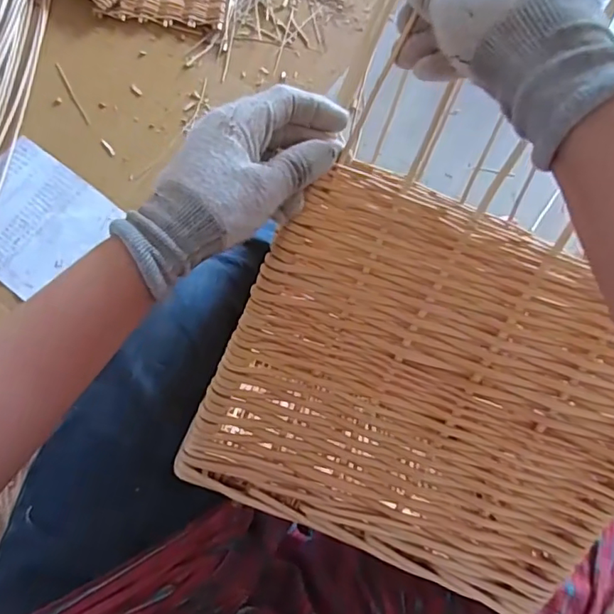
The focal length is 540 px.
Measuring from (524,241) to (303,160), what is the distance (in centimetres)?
15.9

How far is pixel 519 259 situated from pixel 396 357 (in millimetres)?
108

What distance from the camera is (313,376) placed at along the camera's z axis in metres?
0.41

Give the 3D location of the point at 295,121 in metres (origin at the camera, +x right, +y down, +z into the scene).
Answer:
(-0.008, -0.121, 0.342)

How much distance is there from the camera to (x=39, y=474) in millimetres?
446

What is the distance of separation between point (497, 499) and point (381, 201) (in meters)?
0.25

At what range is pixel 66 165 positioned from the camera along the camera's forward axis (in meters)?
0.91

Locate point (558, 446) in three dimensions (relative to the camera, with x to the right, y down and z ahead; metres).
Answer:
(0.182, 0.100, 0.427)

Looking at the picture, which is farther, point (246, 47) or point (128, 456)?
point (246, 47)

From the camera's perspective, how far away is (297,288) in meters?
0.39

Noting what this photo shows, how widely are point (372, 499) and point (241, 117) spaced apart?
30.9cm

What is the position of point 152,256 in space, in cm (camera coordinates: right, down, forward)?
(-8.5, -2.8, 28.6)

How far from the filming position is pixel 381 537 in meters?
0.46

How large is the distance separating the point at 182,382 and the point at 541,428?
28.4cm

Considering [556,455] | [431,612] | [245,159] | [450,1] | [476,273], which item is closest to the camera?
[450,1]

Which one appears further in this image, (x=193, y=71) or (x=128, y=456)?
(x=193, y=71)

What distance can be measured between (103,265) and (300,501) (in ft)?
0.87

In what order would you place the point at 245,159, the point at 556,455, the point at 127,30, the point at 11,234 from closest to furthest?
the point at 245,159, the point at 556,455, the point at 11,234, the point at 127,30

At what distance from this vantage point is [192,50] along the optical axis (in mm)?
985

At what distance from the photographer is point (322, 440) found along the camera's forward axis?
434 mm

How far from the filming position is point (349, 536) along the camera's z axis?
457 mm

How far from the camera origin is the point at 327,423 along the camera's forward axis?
1.402 feet

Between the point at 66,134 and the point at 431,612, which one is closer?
the point at 431,612
